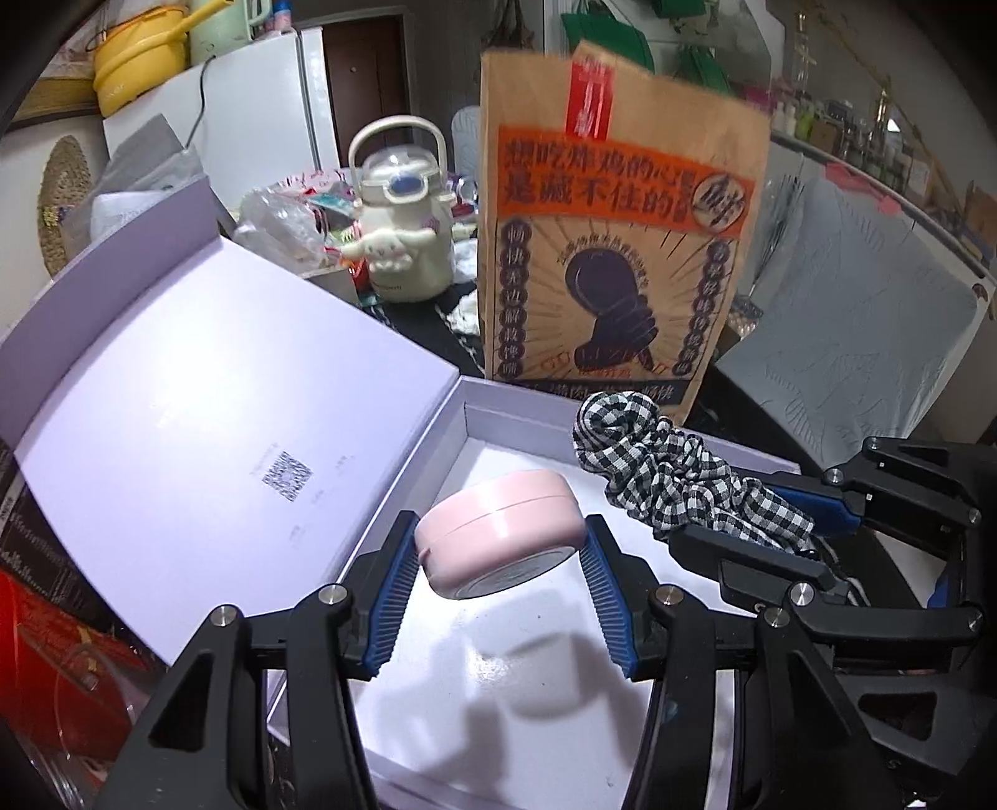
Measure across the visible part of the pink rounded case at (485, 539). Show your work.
True span ≈ 4.6 cm
Endpoints: (421, 563), (578, 505)
Span in the image = √((578 - 421)² + (563 - 505)²) = 167 px
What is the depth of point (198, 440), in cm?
14.6
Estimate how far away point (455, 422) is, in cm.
23.9
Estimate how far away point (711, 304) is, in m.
0.195
